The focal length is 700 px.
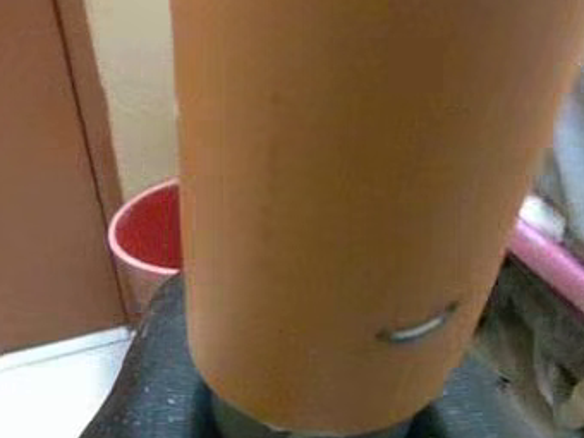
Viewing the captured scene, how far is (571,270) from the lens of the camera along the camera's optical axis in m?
0.815

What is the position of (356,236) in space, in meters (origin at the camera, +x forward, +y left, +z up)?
(0.063, -0.006, -0.002)

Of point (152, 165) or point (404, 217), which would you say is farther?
point (152, 165)

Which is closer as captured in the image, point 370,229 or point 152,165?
point 370,229

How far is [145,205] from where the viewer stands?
42.58 inches

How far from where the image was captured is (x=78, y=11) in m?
0.954

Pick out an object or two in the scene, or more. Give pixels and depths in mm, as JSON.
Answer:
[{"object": "orange cap", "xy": [394, 131], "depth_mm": 57}]

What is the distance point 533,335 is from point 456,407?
101.3cm

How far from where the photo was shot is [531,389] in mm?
1043

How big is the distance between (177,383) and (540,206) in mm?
870

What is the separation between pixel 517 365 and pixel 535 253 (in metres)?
0.283

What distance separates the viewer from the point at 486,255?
67 mm

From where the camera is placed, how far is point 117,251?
0.968 metres

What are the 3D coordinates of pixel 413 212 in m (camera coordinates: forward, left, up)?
(0.062, -0.010, 0.000)

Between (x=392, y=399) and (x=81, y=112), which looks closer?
(x=392, y=399)

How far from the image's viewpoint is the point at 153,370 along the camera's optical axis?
68mm

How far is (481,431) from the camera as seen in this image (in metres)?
0.065

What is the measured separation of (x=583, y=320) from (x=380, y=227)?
2.682 feet
